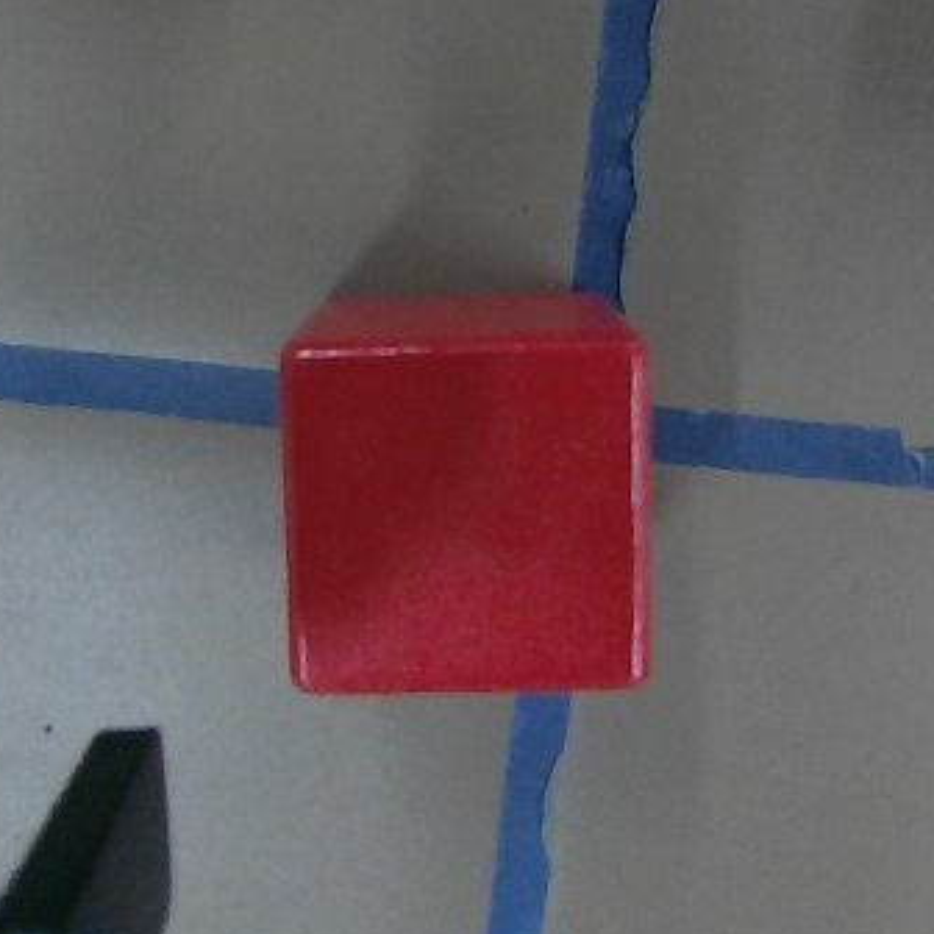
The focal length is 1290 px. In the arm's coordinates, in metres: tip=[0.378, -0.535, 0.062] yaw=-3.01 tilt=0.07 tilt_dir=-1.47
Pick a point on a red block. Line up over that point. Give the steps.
Red block: pixel (468, 493)
Going straight down, the gripper lands at: (540, 703)
Offset right in the image ≈ -0.009 m
Offset up in the image ≈ 0.029 m
Image right, in the arm's axes = (cos(yaw), sin(yaw)) = (cos(-3.01), sin(-3.01)) = (-0.991, -0.131)
Image up, in the arm's axes = (-sin(yaw), cos(yaw)) = (0.131, -0.991)
Move = offset right * image right + offset up * image up = -0.009 * (-0.991, -0.131) + 0.029 * (0.131, -0.991) = (0.013, -0.028) m
New position = tip + move = (0.378, -0.535) + (0.013, -0.028) = (0.391, -0.563) m
Length of the move = sqrt(0.013^2 + (-0.028)^2) = 0.031 m
Lined up before the move (within 0.02 m)? 0.031 >= 0.02, so no
